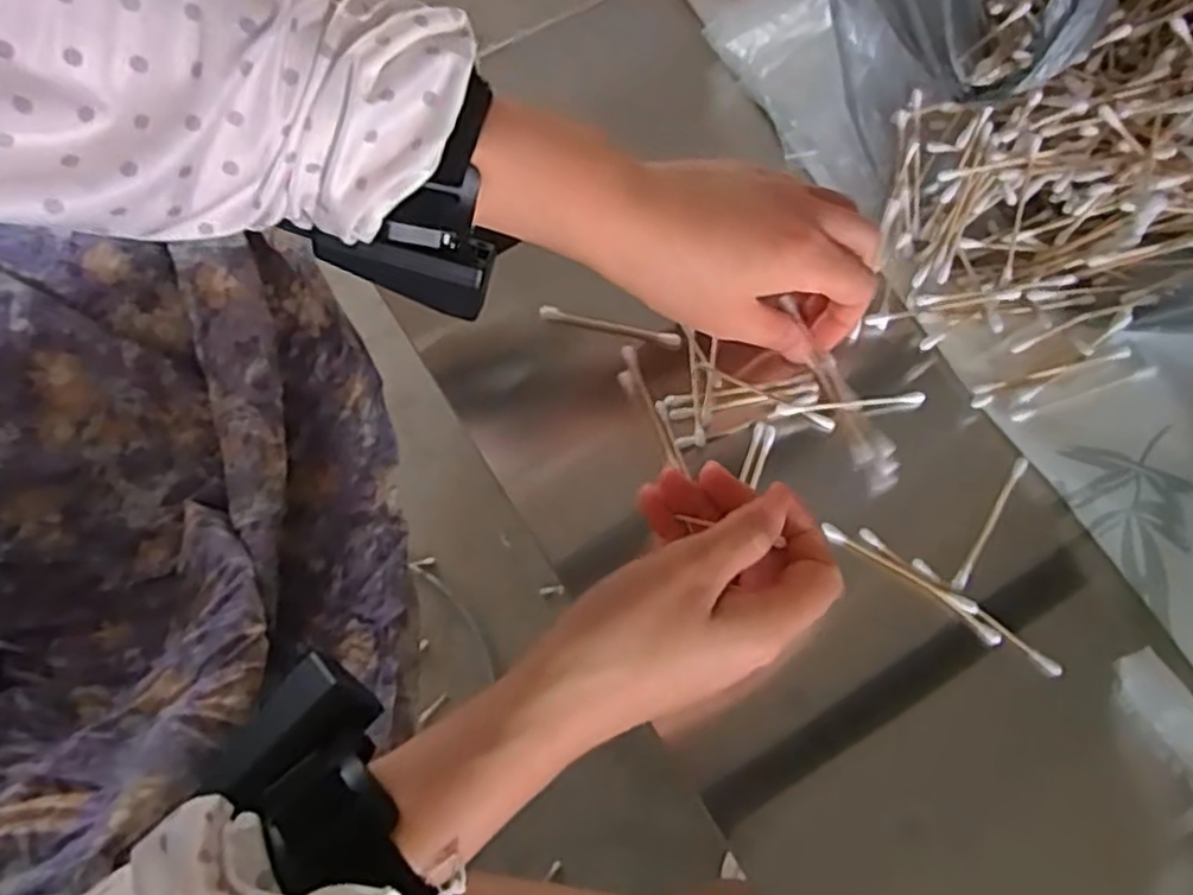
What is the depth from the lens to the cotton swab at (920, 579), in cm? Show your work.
Opposite edges: (825, 522), (1003, 640)
Actual size parallel to the image plane ≈ 9.2 cm
Size in pixels = sqrt((1003 - 825)^2 + (640 - 522)^2) = 214 px
Focal length ≈ 810 px
Distance = focal length * actual size / size in pixels = 810 * 9.2 / 214 = 34.8 cm
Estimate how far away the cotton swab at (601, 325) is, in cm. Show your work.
Opposite edges: (538, 312), (681, 342)
Actual size parallel to the image plane ≈ 7.3 cm
Size in pixels = sqrt((681 - 538)^2 + (342 - 312)^2) = 146 px
Distance = focal length * actual size / size in pixels = 810 * 7.3 / 146 = 40.5 cm
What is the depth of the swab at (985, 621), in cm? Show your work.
Opposite edges: (924, 579), (1056, 678)
Actual size parallel to the image plane ≈ 6.9 cm
Size in pixels = sqrt((1056 - 924)^2 + (678 - 579)^2) = 165 px
Distance = focal length * actual size / size in pixels = 810 * 6.9 / 165 = 33.9 cm
